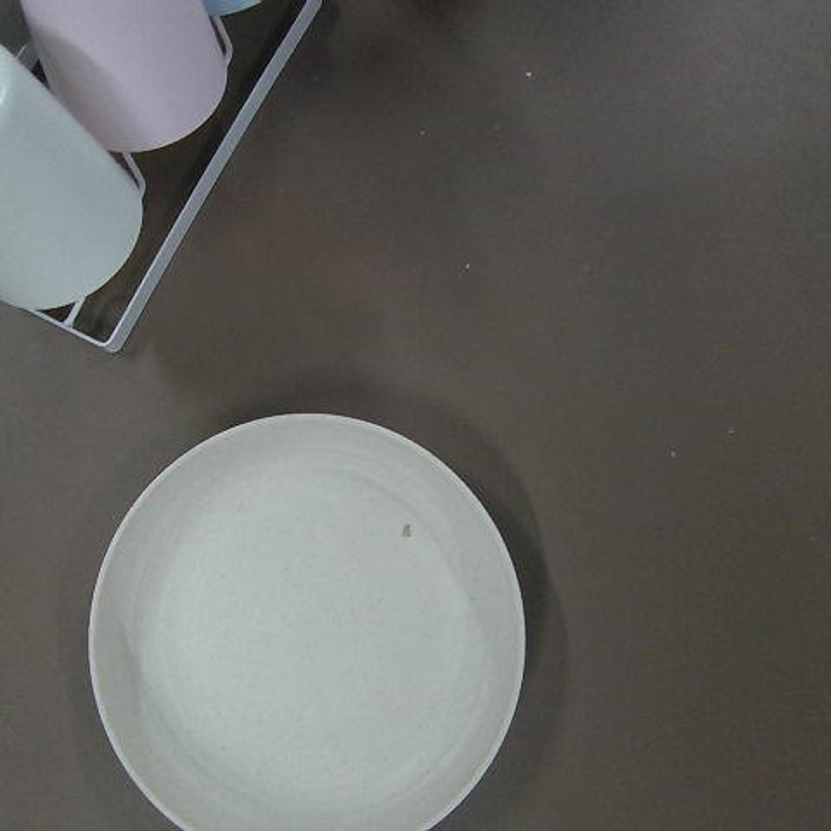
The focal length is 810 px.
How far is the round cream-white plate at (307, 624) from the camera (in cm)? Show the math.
Actual span ≈ 19.8 cm
Edges: (90, 622), (525, 622)
Span in the image = 525 − 90 = 435 px
Distance = focal length × actual span / span in the image = 810 × 19.8 / 435 = 36.9 cm
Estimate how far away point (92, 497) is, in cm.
40.7
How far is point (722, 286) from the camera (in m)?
0.403
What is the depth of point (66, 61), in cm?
30.4
